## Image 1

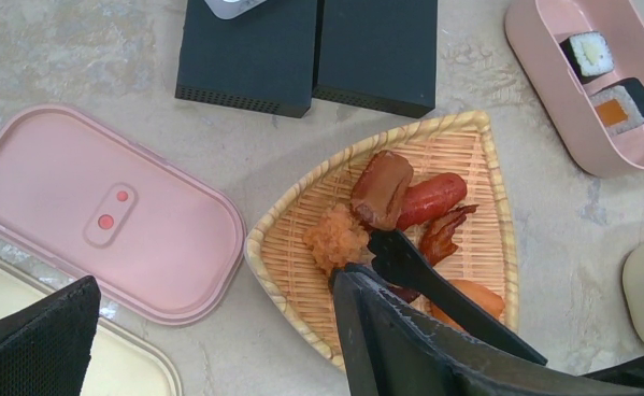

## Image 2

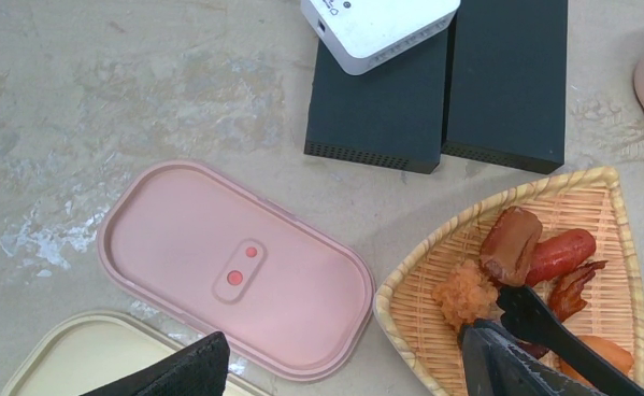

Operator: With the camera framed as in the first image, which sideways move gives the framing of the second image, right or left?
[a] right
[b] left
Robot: b
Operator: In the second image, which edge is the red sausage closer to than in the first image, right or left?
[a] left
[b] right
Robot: b
